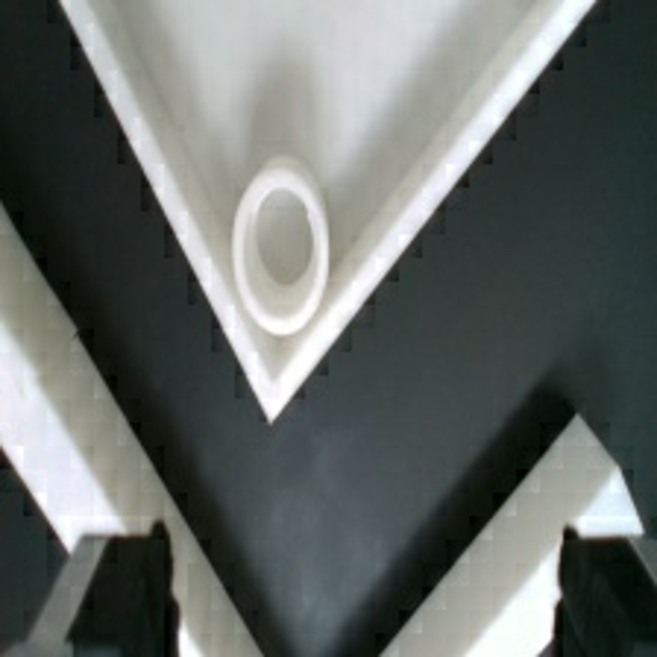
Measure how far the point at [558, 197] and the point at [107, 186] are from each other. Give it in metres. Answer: ~0.176 m.
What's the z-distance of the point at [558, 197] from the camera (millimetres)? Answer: ~185 mm.
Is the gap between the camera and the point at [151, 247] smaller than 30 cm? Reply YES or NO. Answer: YES.
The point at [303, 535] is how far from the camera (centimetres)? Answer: ~20.3 cm.
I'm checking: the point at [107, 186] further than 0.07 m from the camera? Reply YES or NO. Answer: YES.
